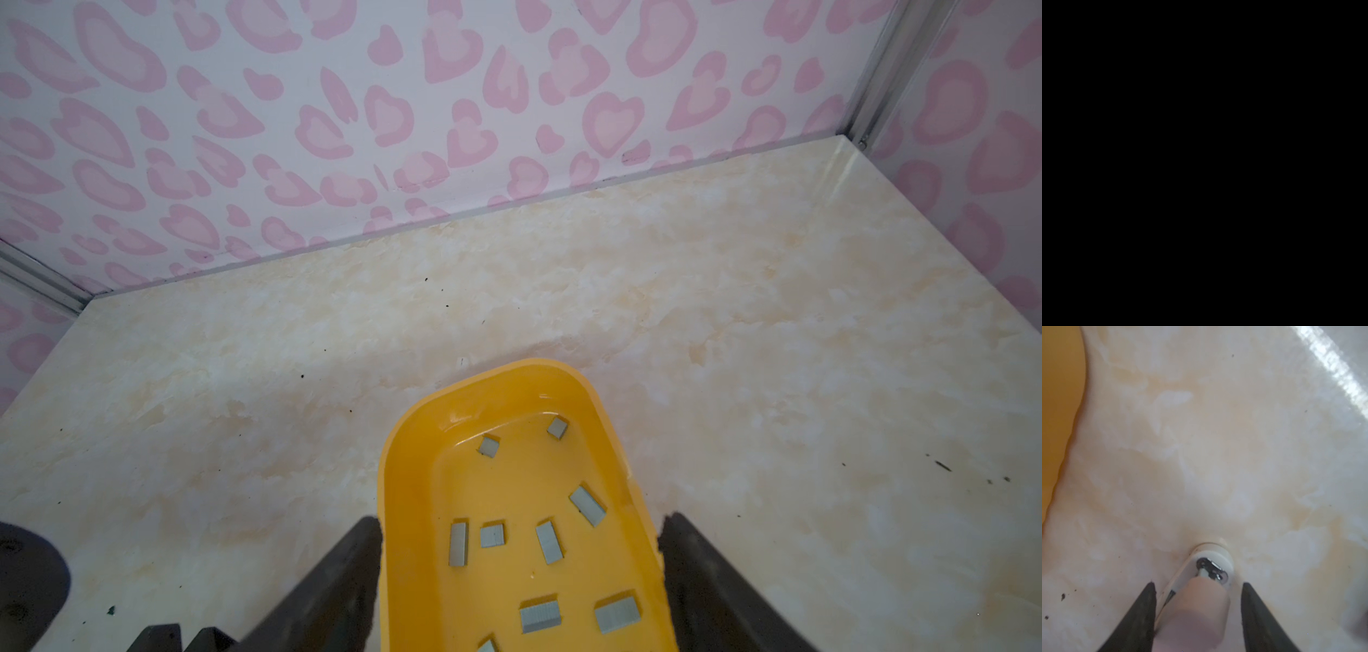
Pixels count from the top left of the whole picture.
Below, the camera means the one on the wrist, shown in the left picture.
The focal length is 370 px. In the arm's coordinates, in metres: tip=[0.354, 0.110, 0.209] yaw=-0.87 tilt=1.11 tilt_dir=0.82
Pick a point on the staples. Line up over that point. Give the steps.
Staples: at (548, 542)
Where the gripper would land: (582, 583)
Error right in the image ≈ -0.020 m
Error up in the image ≈ 0.024 m
Image right, in the arm's axes = (cos(yaw), sin(yaw)) = (cos(-0.87), sin(-0.87)) = (0.645, -0.764)
Image up, in the arm's axes = (-sin(yaw), cos(yaw)) = (0.764, 0.645)
Move = error right × image right + error up × image up = -0.020 × (0.645, -0.764) + 0.024 × (0.764, 0.645) = (0.005, 0.031) m
Target = tip + move = (0.354, 0.110) + (0.005, 0.031) = (0.359, 0.141) m
Distance to move = √(0.005² + 0.031²) = 0.031 m
Lined up to begin with (within 0.02 m)? 0.031 ≥ 0.02, so no
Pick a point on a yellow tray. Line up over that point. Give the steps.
Yellow tray: at (395, 451)
Where the gripper would land: (582, 583)
Error right in the image ≈ -0.125 m
Error up in the image ≈ 0.077 m
Image right, in the arm's axes = (cos(yaw), sin(yaw)) = (cos(-0.87), sin(-0.87)) = (0.645, -0.764)
Image up, in the arm's axes = (-sin(yaw), cos(yaw)) = (0.764, 0.645)
Move = error right × image right + error up × image up = -0.125 × (0.645, -0.764) + 0.077 × (0.764, 0.645) = (-0.022, 0.145) m
Target = tip + move = (0.354, 0.110) + (-0.022, 0.145) = (0.332, 0.255) m
Distance to move = √((-0.022)² + 0.145²) = 0.147 m
Lined up to begin with (within 0.02 m)? 0.147 ≥ 0.02, so no
